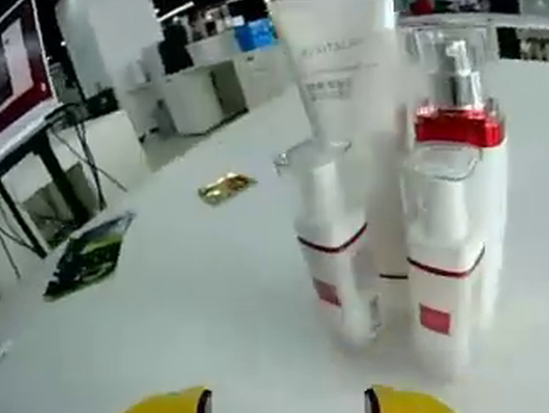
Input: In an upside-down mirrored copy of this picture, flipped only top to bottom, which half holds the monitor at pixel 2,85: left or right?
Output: left
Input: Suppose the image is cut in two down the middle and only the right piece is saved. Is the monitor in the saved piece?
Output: no
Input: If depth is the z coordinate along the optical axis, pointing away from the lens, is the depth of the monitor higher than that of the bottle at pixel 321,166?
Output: yes
